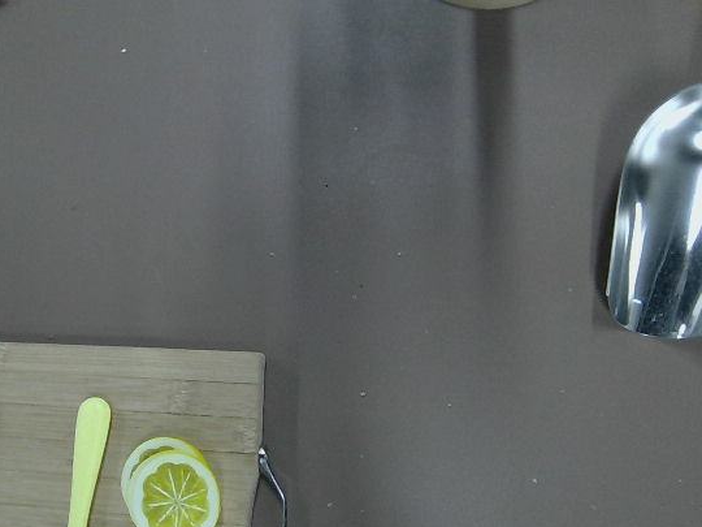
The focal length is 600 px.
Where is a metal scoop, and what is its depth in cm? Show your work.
Position in the image: (654, 285)
Endpoints: (654, 112), (654, 335)
Span in pixels = 335 - 112 = 223 px
Actual span ~ 13.1 cm
Depth = focal length * actual span / span in pixels = 600 * 13.1 / 223 = 35.2 cm
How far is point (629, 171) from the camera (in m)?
0.350
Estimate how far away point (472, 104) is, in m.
0.402
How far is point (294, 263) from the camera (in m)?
0.410
